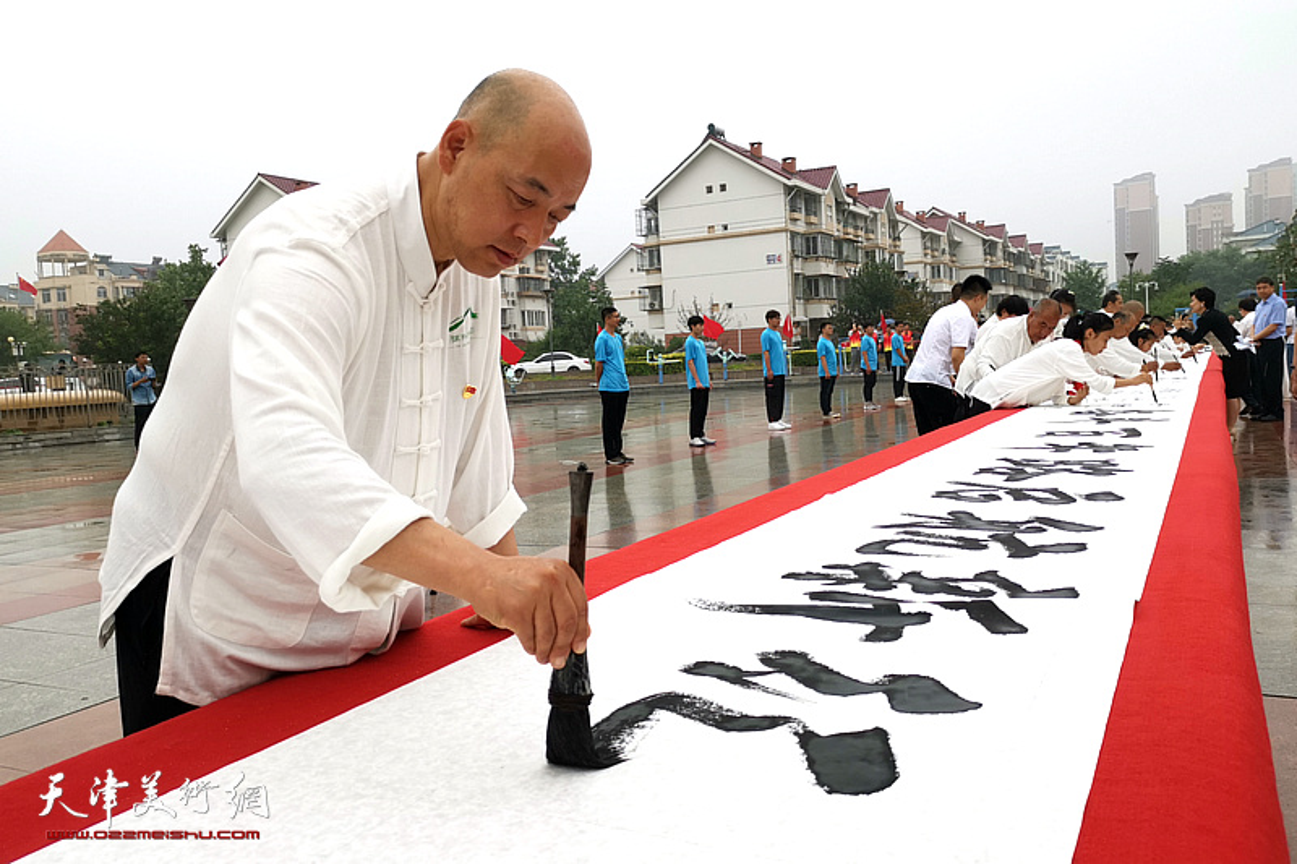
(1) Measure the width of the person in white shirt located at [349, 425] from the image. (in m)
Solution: Roughly 0.640 meters
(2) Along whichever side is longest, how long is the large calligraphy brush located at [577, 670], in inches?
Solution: Roughly 14.5 inches
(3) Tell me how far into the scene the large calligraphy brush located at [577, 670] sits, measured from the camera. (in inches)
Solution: Roughly 65.2 inches
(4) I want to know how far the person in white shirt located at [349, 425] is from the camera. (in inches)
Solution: Roughly 74.7 inches
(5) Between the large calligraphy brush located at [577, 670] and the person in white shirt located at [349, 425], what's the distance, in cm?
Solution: Roughly 50.0 centimeters
